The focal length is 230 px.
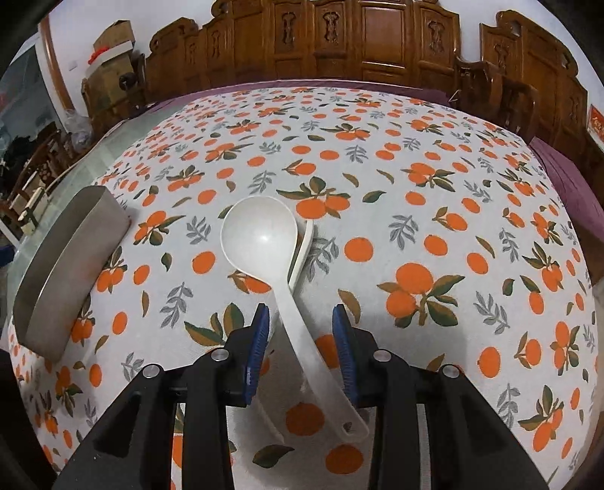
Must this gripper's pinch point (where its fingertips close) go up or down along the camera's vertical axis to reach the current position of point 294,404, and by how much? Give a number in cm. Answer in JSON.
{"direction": "down", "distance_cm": 4.6}

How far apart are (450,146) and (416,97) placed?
65.0 centimetres

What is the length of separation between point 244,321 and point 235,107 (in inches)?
17.11

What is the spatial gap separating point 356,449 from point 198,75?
173.6cm

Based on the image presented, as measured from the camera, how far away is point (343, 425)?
0.091 meters

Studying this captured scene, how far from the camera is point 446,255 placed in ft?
0.494

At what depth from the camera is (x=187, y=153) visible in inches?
11.59

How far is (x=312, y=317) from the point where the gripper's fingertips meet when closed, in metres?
0.011

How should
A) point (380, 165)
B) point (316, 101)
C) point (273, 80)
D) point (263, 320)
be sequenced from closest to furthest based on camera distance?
point (263, 320) → point (380, 165) → point (316, 101) → point (273, 80)

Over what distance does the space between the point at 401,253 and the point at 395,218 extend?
0.115ft

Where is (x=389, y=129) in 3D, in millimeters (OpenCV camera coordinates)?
(122, -173, 270)

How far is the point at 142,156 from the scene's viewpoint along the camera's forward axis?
337 millimetres

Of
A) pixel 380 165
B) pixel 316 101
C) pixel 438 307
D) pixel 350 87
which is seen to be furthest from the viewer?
pixel 350 87

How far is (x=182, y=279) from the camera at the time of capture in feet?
0.542

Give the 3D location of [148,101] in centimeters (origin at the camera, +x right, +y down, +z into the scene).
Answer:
(-126.7, -127.6, 130.8)

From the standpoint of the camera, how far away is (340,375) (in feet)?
0.380

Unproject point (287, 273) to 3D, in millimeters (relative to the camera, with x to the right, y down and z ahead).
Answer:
(-9, 12, 148)

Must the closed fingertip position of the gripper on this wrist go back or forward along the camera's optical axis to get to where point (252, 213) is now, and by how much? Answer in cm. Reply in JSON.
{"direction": "forward", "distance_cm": 3.6}

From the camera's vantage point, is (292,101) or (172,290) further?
(292,101)

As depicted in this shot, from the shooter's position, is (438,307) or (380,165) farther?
(380,165)

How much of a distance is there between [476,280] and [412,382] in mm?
122

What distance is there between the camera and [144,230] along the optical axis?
0.207m

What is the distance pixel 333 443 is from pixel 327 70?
1.227 meters

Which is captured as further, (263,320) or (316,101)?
(316,101)

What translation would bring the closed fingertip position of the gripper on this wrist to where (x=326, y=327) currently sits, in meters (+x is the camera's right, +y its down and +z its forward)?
(0.014, 0.007, 0.004)

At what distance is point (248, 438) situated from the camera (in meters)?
0.098

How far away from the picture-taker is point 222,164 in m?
0.254
